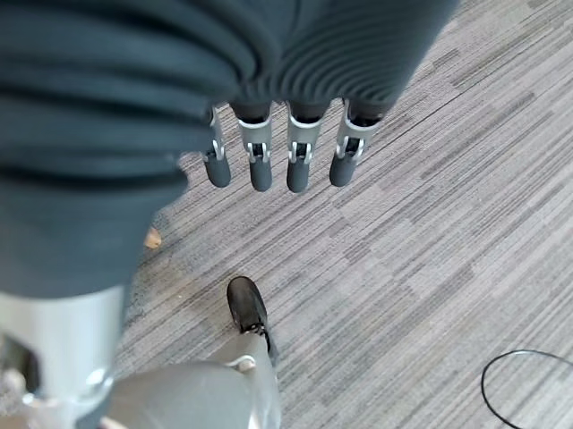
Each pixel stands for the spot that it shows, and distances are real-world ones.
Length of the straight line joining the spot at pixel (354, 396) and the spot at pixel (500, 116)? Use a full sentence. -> A straight line from the spot at pixel (354, 396) to the spot at pixel (500, 116) would be 0.821 meters long.
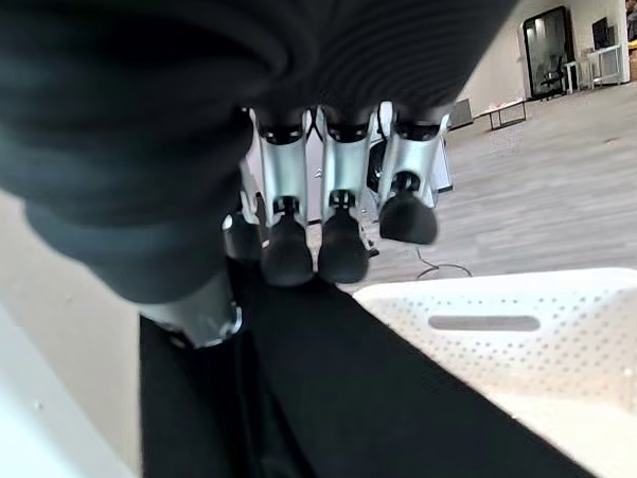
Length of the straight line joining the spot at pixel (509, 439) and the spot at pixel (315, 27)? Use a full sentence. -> A straight line from the spot at pixel (509, 439) to the spot at pixel (315, 27) would be 0.086 meters long.
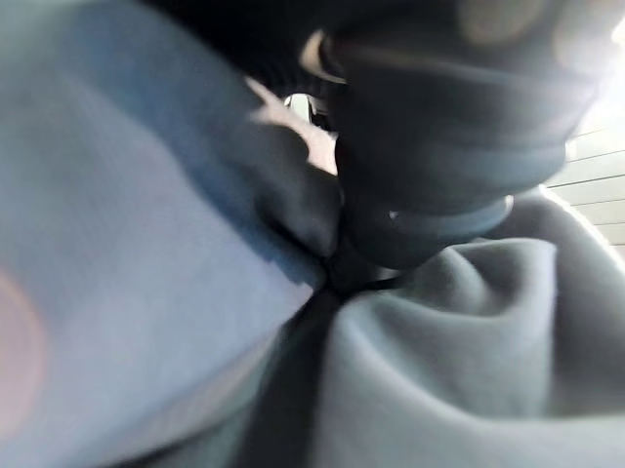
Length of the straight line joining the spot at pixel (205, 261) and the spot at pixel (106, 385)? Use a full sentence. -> A straight line from the spot at pixel (205, 261) to the spot at pixel (106, 385) would be 0.030 meters long.
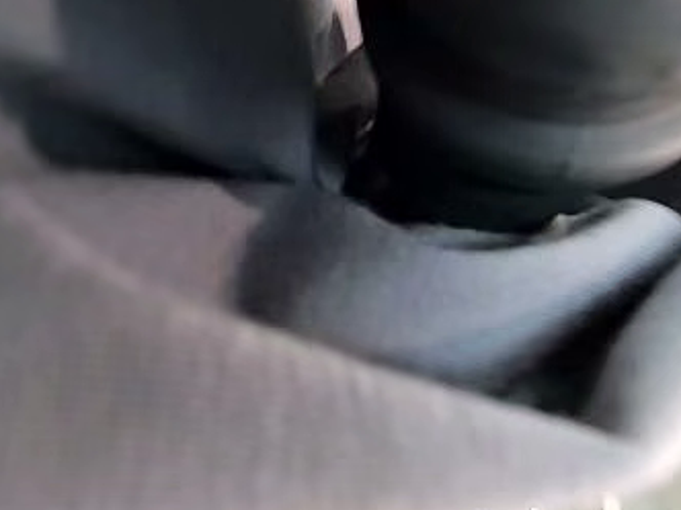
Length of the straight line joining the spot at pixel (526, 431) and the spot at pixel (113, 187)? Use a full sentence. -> A straight line from the spot at pixel (526, 431) to the spot at pixel (113, 187) would be 0.061 meters long.
